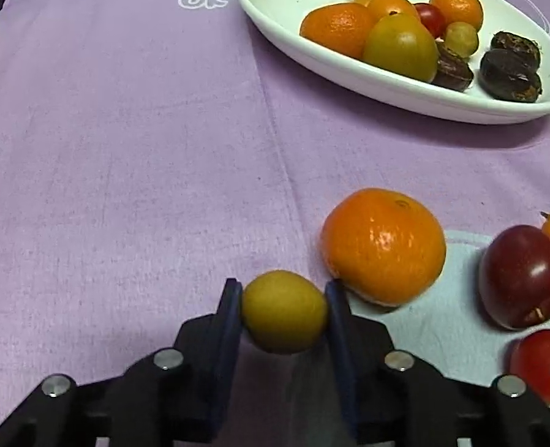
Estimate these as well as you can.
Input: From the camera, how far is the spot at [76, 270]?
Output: about 5.0 inches
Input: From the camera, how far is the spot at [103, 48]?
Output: about 8.2 inches
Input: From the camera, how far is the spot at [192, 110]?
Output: about 7.0 inches
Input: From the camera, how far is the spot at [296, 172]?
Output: about 6.3 inches
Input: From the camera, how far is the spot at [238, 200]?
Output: about 5.9 inches
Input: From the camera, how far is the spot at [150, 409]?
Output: about 2.6 inches
